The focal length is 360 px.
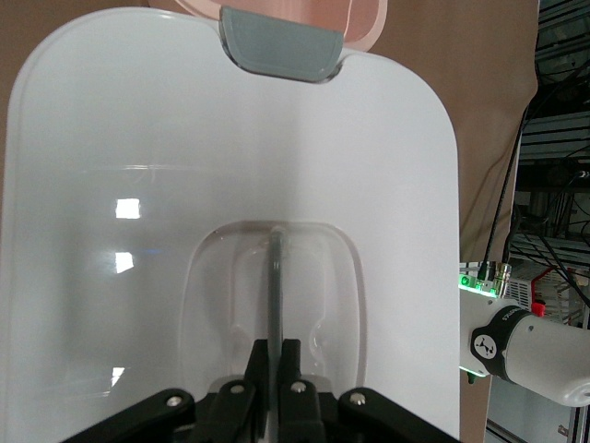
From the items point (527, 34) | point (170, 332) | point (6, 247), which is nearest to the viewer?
point (6, 247)

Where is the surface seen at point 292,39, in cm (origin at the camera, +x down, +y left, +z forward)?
(-9.8, 0.3, 18.7)

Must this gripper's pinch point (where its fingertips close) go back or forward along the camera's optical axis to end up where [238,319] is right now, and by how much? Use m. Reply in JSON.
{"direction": "forward", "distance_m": 0.027}

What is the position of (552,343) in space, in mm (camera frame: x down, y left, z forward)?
(165, -355, 493)

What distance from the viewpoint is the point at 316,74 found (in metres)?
0.195

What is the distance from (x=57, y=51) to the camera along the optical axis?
158 millimetres

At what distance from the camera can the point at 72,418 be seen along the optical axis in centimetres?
15.9

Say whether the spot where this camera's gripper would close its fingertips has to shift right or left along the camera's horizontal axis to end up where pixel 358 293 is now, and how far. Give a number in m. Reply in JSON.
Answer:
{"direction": "right", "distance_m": 0.045}

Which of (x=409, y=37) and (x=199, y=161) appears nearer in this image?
(x=199, y=161)

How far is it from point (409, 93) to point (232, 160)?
0.114 metres

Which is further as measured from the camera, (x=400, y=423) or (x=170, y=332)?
(x=170, y=332)

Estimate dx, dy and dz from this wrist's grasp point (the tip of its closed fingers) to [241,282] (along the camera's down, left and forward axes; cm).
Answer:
(-3.1, 2.0, 2.8)

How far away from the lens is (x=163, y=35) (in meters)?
0.173

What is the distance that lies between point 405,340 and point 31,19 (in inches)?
16.44

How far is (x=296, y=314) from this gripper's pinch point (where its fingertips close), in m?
0.040

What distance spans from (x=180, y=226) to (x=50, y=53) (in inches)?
3.71

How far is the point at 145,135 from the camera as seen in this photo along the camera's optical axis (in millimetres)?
171

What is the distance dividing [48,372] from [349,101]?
201 mm

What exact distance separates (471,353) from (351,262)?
496mm

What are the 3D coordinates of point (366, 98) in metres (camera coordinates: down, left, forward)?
(-0.074, -0.040, 0.208)

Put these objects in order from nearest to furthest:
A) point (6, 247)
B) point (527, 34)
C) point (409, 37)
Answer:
1. point (6, 247)
2. point (409, 37)
3. point (527, 34)

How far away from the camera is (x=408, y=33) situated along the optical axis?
565 millimetres

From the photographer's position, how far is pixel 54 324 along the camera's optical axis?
15.7 centimetres

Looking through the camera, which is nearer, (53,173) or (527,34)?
(53,173)

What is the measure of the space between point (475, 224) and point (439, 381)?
572mm

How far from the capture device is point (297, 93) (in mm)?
196

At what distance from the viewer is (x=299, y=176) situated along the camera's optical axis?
0.198 metres
